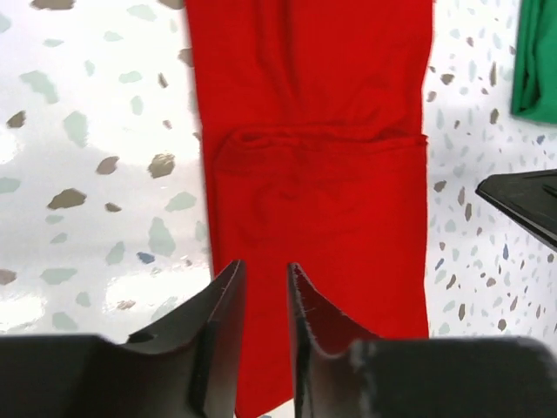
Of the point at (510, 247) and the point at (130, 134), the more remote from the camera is the point at (510, 247).
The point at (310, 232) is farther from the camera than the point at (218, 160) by 42 mm.
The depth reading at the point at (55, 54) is 183 mm.
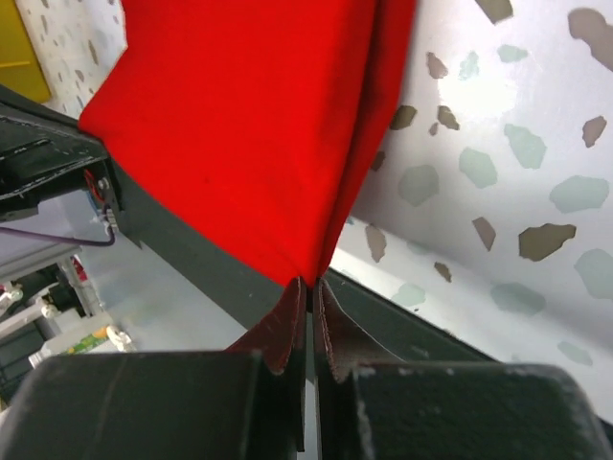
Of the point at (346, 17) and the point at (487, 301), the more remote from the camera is the point at (487, 301).
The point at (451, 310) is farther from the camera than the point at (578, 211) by 53 mm.
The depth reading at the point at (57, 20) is 352 mm.
